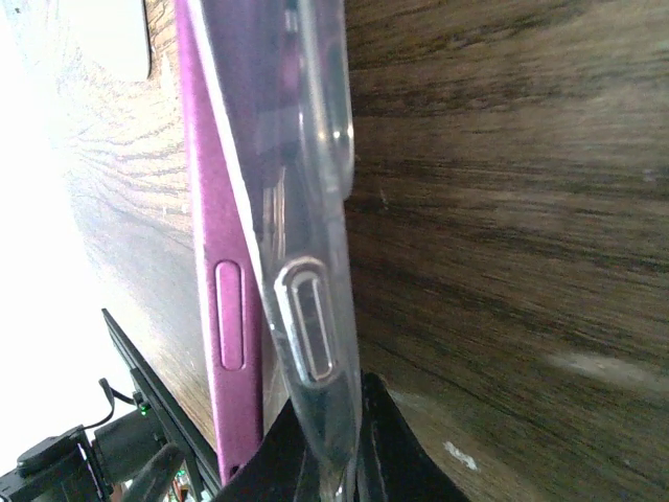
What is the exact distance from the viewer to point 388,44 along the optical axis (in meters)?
0.08

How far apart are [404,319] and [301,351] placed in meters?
0.04

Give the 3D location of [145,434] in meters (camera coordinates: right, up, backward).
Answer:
(-0.196, -0.193, -0.425)

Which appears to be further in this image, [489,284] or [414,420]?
[414,420]

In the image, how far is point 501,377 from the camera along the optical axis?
8.0 centimetres

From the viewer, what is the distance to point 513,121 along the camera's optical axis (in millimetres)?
63

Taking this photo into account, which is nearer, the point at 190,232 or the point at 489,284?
the point at 489,284

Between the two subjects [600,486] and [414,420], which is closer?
[600,486]

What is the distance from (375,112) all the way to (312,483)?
0.231 ft

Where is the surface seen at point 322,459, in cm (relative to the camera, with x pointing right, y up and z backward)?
(-0.2, -3.4, -6.6)

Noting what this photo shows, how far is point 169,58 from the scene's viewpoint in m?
0.16

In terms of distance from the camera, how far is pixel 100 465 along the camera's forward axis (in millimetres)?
400

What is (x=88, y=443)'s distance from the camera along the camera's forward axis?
39.9cm

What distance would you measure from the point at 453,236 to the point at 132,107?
20.0 cm

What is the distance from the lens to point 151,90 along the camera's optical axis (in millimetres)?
183

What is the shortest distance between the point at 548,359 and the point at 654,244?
2.7cm

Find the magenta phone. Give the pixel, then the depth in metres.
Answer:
(225, 263), 0.060 metres

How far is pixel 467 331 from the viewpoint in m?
0.08
